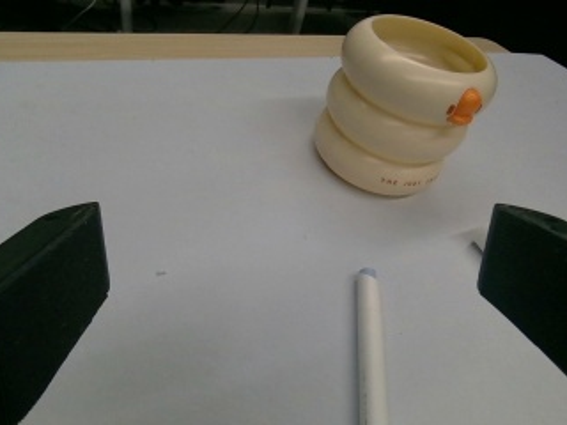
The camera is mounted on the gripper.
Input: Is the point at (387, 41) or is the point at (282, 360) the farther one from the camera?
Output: My answer is the point at (387, 41).
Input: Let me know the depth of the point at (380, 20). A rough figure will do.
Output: Around 0.26 metres.
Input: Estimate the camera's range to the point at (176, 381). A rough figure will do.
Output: The point at (176, 381) sits about 0.17 metres away.
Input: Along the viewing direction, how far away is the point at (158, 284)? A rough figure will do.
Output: 0.20 metres or so.
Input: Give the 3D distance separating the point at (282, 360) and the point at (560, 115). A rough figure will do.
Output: ~0.48 metres
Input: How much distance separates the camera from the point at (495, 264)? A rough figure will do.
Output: That's 0.09 metres.
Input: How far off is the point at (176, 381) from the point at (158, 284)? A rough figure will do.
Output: Around 0.05 metres.
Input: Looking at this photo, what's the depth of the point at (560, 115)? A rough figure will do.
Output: Estimated at 0.47 metres.
